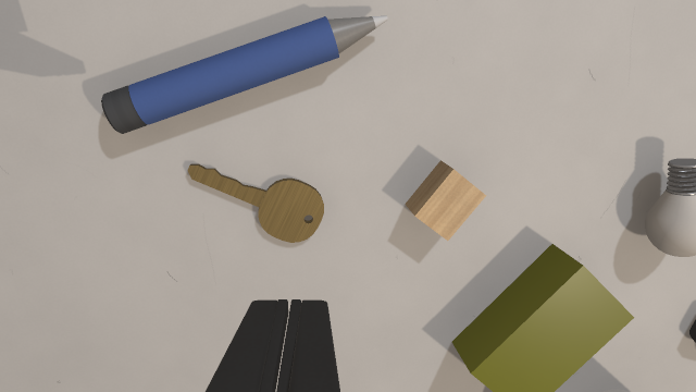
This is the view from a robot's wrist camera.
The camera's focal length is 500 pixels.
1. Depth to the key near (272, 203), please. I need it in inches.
8.5 in.
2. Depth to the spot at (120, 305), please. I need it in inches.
8.8 in.
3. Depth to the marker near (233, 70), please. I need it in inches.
7.3 in.
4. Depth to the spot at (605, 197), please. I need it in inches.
9.6 in.
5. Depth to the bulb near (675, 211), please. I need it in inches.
8.9 in.
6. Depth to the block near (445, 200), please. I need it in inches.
8.4 in.
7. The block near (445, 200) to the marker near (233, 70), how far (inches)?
4.0 in.
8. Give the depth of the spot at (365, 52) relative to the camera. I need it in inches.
8.2 in.
